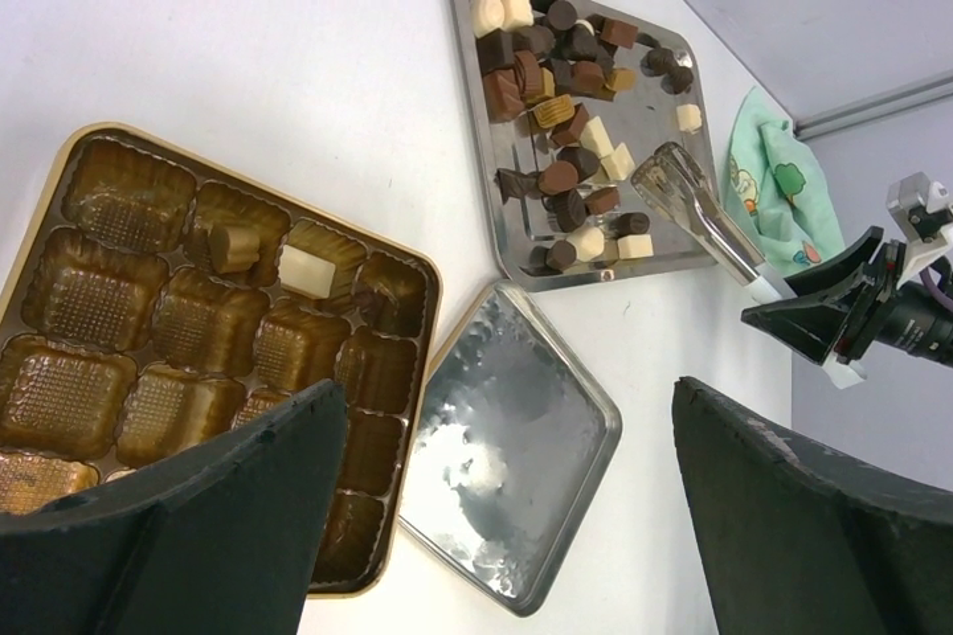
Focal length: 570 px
### To push the cream cube located at <306, 270> off the farther of the photo's left and right edges, which side of it do I poke, right or left? Format: JSON
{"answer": "left"}

### If a conveyor moved the cream cube located at <306, 270> sideways until it reached the gripper, would it carry the cream cube located at <306, 270> left or right in the camera image? Format: JSON
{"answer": "right"}

### If I poke the light-brown round located at <233, 248> on its right side, will it slide toward the centre of the photo? Format: JSON
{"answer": "no"}

